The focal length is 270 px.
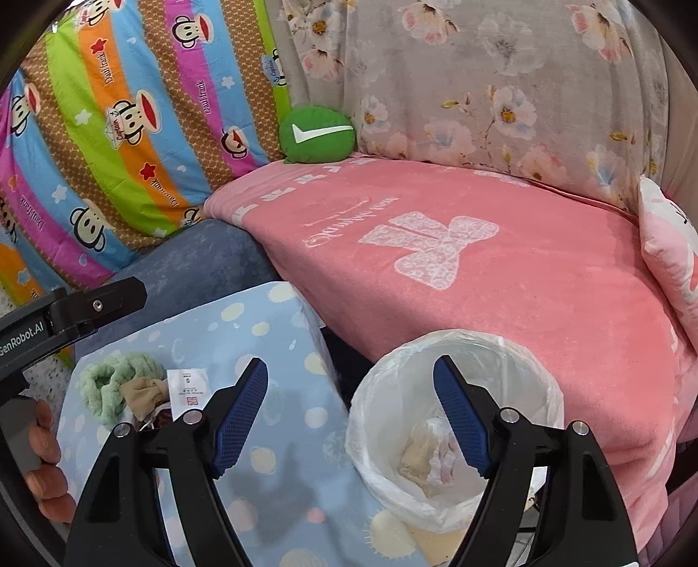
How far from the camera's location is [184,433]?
62 millimetres

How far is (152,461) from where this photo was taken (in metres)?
0.057

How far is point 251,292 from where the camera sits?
1.757 ft

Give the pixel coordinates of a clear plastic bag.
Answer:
(385, 407)

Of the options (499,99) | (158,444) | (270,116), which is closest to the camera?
(158,444)

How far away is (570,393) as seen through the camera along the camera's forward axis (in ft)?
0.796

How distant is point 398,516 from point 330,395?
0.181 m

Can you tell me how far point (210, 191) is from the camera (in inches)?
38.71

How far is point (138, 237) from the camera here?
77.8 centimetres

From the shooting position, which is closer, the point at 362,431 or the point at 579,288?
the point at 362,431

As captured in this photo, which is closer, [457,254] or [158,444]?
[158,444]

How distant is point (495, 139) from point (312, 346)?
2.778ft

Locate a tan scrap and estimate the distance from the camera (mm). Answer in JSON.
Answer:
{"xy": [146, 390], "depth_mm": 277}

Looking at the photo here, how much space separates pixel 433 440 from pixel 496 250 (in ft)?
1.231

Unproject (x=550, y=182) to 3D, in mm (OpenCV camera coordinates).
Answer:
(649, -360, 646)

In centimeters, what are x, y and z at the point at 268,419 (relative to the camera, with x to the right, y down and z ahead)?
(-10.7, 16.5, 31.4)

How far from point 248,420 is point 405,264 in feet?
1.314

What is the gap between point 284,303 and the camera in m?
0.496

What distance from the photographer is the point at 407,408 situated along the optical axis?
405 millimetres

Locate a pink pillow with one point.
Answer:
(672, 244)

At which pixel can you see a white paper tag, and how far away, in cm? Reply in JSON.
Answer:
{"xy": [187, 388], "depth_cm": 33.1}

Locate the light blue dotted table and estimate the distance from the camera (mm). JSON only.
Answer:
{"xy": [279, 457], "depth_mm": 272}

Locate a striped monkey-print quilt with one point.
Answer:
(109, 121)
